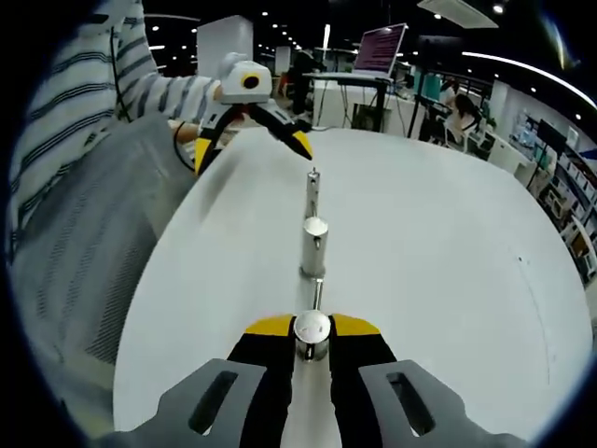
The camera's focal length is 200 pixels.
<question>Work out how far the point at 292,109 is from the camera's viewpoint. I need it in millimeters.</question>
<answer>3385 millimeters</answer>
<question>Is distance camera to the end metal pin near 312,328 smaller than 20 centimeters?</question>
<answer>yes</answer>
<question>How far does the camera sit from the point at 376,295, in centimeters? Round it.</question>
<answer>18 centimeters</answer>
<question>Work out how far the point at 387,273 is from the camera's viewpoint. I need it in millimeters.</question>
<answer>192 millimeters</answer>
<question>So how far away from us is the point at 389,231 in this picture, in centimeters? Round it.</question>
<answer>24 centimeters</answer>
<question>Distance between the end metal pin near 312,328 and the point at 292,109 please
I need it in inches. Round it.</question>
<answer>161 inches</answer>
